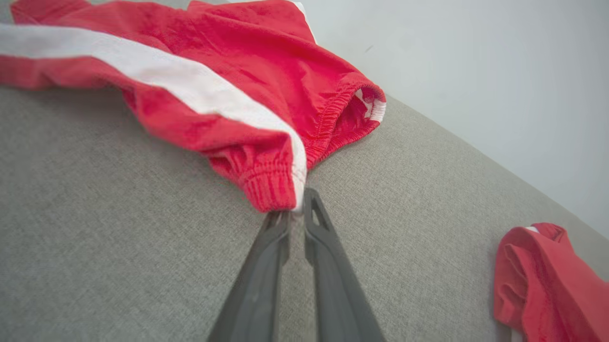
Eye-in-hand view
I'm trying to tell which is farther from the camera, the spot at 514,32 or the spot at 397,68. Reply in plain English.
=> It would be the spot at 397,68.
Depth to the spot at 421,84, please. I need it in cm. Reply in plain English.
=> Approximately 46.6 cm.
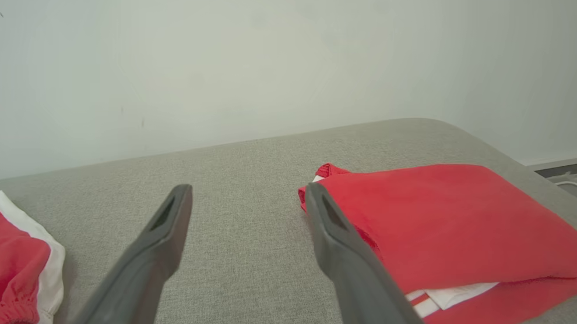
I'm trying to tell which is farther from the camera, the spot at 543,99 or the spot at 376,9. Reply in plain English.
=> It would be the spot at 543,99.
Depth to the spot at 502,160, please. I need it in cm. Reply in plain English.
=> Approximately 39.9 cm.
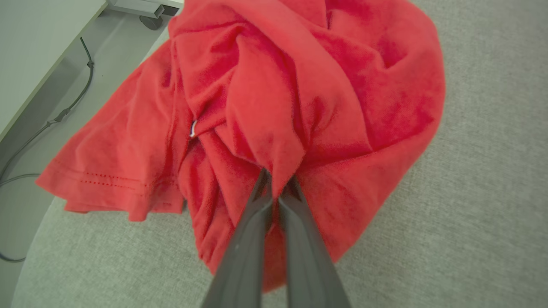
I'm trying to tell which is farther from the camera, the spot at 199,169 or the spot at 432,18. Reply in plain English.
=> It would be the spot at 432,18.
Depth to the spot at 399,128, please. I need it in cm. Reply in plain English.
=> Approximately 10.0 cm.
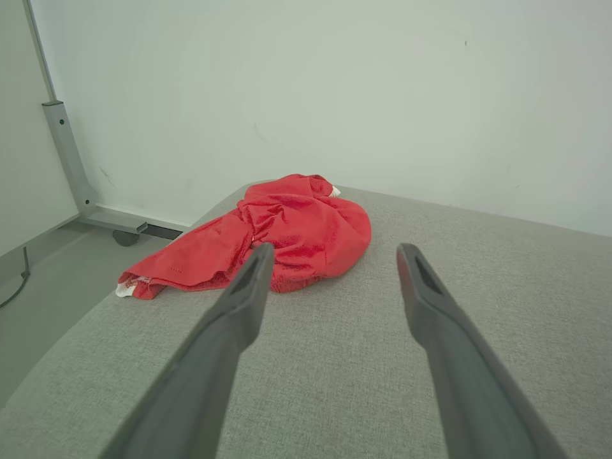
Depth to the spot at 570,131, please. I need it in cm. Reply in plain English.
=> Approximately 52.0 cm.
